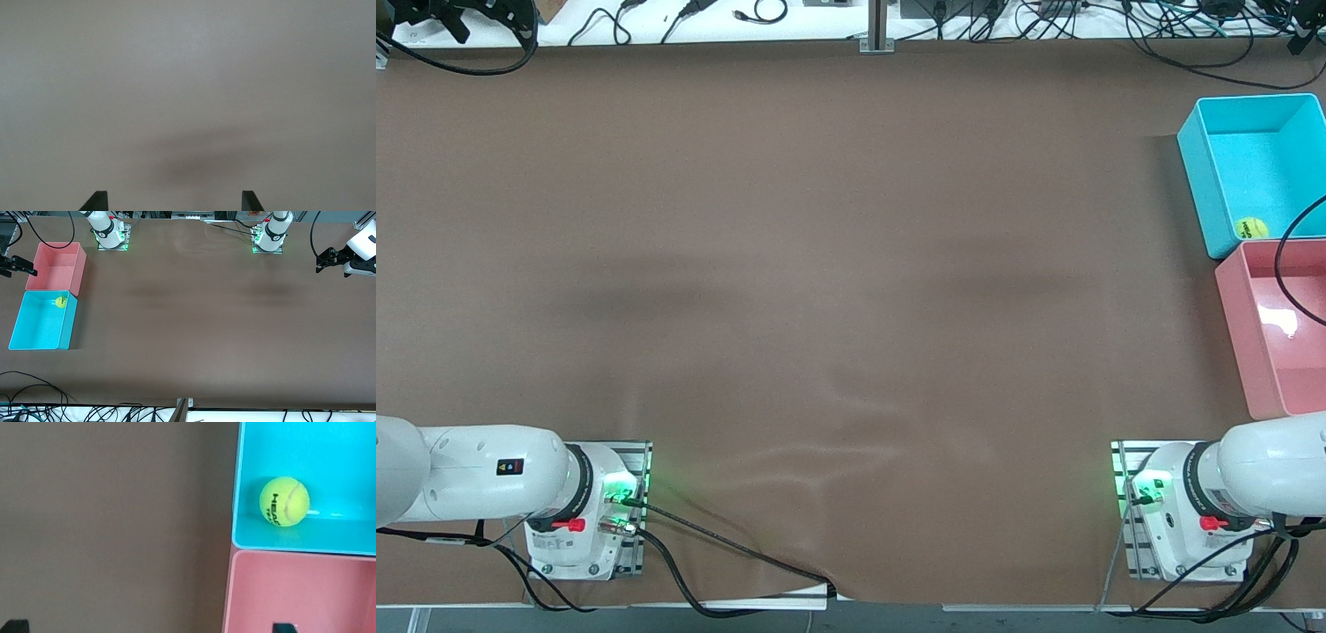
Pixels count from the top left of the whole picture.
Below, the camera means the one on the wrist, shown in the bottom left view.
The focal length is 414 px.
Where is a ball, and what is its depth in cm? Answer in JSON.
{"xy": [283, 500], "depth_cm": 54.7}
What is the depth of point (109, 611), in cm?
64.3
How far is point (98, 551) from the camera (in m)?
0.617
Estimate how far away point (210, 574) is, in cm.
62.3
